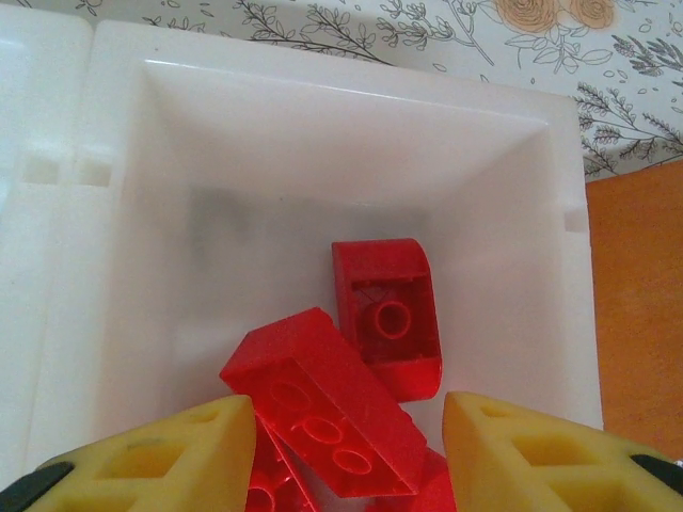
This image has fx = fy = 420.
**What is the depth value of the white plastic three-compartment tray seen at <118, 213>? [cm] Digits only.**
8.4

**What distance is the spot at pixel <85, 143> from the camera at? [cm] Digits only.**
8.4

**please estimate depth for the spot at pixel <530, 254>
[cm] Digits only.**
11.2

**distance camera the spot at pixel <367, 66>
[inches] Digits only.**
3.9

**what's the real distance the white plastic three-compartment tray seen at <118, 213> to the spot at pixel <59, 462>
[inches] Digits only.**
1.8

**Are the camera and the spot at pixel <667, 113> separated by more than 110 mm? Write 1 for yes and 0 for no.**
1

